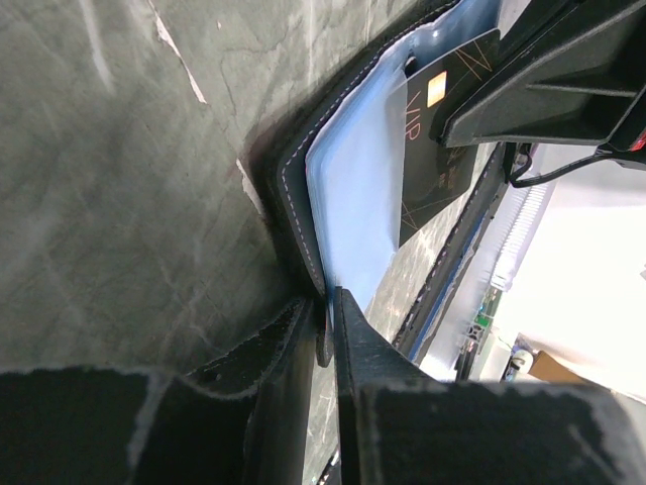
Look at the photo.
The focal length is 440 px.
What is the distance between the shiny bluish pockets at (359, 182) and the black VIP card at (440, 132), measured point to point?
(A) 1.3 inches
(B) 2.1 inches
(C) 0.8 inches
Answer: B
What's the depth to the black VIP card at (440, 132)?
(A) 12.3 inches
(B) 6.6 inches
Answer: B
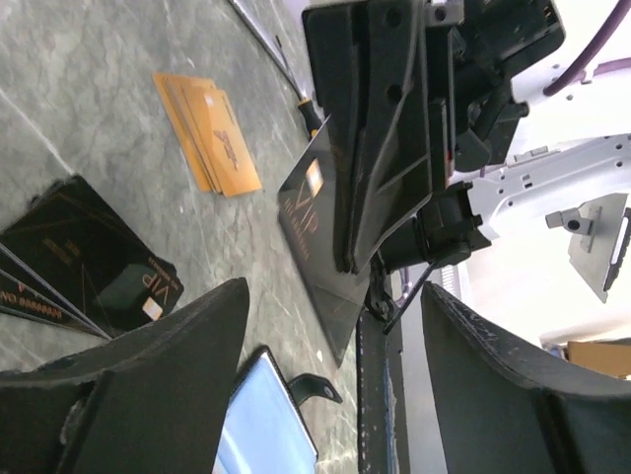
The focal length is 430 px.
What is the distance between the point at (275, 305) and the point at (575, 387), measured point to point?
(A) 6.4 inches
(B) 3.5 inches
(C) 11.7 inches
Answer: C
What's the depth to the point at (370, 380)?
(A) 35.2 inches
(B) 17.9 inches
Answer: B
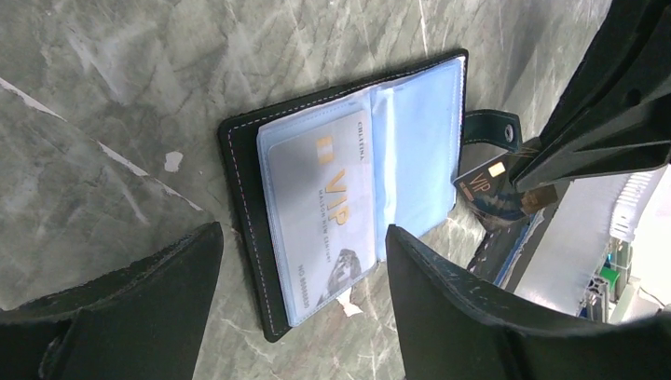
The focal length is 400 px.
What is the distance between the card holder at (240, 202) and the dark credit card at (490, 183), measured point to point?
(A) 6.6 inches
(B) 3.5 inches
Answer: A
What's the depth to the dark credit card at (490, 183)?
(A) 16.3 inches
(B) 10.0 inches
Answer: B
